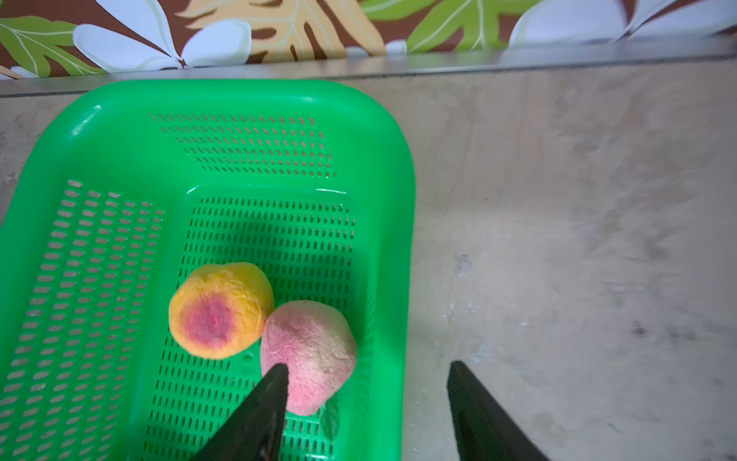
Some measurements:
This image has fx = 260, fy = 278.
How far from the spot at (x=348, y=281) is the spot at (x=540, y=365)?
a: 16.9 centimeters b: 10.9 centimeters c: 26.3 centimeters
a
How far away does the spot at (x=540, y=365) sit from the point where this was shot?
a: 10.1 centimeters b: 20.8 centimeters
b
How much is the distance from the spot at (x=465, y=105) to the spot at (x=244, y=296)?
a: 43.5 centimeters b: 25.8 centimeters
b
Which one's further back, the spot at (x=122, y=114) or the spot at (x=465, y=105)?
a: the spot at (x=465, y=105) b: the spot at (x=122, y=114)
a
